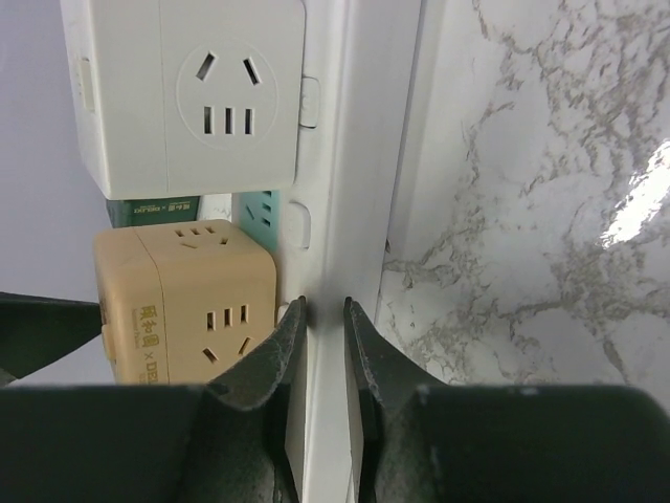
(1) does the tool need to go right to center on the beige cube adapter
Solution: nope
